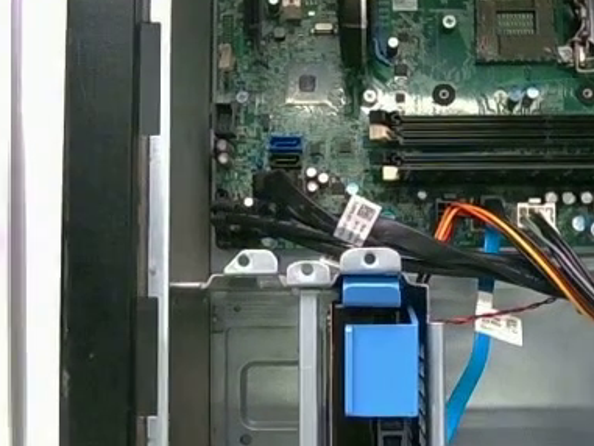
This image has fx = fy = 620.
distance from camera to pixel (256,200) (inches) = 11.8
pixel (74,206) depth value (inches) = 6.6
Euclidean pixel (74,206)–pixel (256,200) (inches) = 5.4
camera-to-pixel (449,120) distance (inches) = 12.3
distance camera to pixel (95,114) (inches) = 6.7
